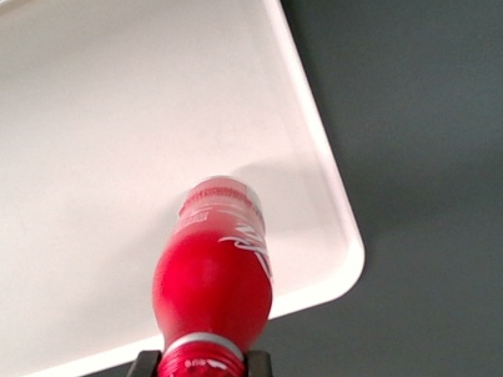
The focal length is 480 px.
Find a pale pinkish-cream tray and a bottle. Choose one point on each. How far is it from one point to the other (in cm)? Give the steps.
Pale pinkish-cream tray: pixel (10, 162), depth ≈ 32.6 cm
Bottle: pixel (212, 282), depth ≈ 16.6 cm
Offset in the image plane ≈ 15.4 cm
Depth offset = 32.6 - 16.6 = 16.0 cm
Straight-line distance = √(offset in the image plane² + depth offset²) = √(15.4² + 16.0²) = 22.2 cm
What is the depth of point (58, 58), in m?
0.30
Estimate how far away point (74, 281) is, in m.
0.35
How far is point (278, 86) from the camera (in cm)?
29.9
